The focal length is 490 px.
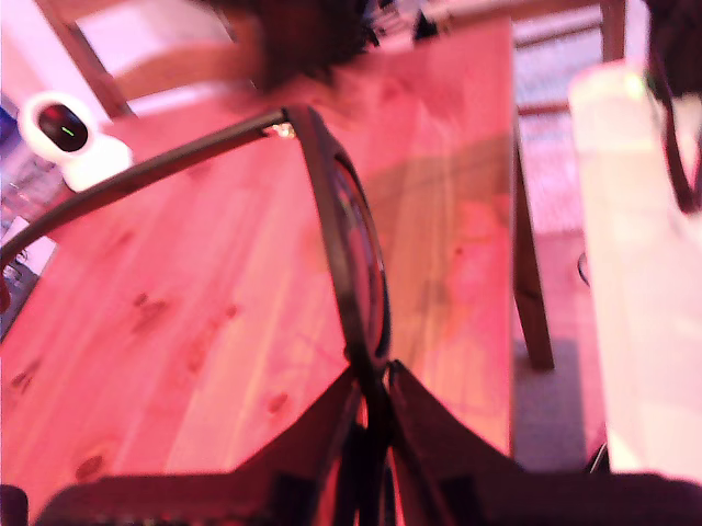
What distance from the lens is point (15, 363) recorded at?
471mm

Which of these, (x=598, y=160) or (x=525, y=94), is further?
(x=525, y=94)

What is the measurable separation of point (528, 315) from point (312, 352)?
1.989 ft

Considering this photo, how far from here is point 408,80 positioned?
527 millimetres

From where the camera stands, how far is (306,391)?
13.31 inches

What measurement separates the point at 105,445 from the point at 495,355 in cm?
29.1

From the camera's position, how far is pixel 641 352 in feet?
0.865

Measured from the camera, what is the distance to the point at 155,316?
0.441 meters

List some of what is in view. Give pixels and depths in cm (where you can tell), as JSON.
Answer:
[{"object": "table", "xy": [218, 274], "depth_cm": 44.5}, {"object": "sunglasses", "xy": [351, 253]}]

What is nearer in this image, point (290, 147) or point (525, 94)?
point (290, 147)

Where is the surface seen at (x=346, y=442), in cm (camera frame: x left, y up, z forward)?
(0.2, -3.4, 9.6)

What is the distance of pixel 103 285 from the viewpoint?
49.7 centimetres

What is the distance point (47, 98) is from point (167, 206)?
0.190 meters

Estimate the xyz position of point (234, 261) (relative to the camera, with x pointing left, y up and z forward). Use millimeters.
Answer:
(113, 7, 449)

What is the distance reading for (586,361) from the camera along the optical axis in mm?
1021

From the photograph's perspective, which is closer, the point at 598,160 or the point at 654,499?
the point at 654,499

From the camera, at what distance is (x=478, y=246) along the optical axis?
1.187ft

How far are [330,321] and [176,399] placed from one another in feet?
0.430
